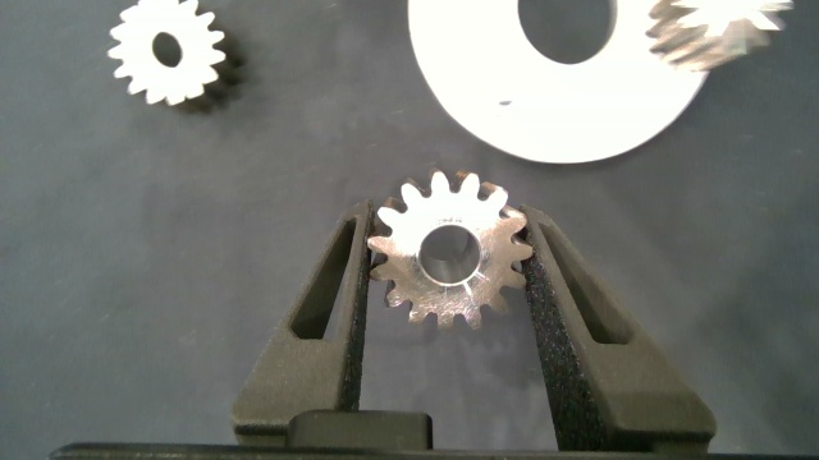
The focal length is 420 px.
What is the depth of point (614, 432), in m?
0.063
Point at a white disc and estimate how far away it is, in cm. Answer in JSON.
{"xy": [562, 95], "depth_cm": 18.3}
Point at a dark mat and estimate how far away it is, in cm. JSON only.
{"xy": [192, 230], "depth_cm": 19.0}
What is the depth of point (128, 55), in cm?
16.1
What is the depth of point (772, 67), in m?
0.195
